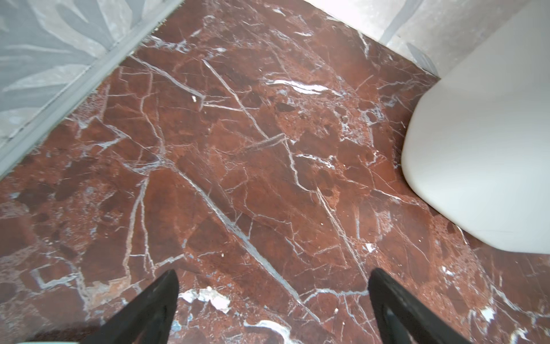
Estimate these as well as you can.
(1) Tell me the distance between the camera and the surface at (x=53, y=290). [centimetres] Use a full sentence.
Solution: From the lens, the surface at (x=53, y=290) is about 16.1 cm away.
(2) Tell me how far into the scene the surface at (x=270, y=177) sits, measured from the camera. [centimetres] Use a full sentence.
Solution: The surface at (x=270, y=177) appears at a camera distance of 23.6 cm.
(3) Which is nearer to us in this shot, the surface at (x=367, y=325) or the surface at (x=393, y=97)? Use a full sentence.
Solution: Comparing the surface at (x=367, y=325) and the surface at (x=393, y=97), the smaller distance from the camera belongs to the surface at (x=367, y=325).
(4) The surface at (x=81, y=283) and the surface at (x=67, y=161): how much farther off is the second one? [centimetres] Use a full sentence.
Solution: The offset in depth of the surface at (x=67, y=161) relative to the surface at (x=81, y=283) is 2.7 cm.
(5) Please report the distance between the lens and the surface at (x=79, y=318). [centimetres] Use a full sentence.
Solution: Looking through the camera, the surface at (x=79, y=318) is about 15.9 cm away.
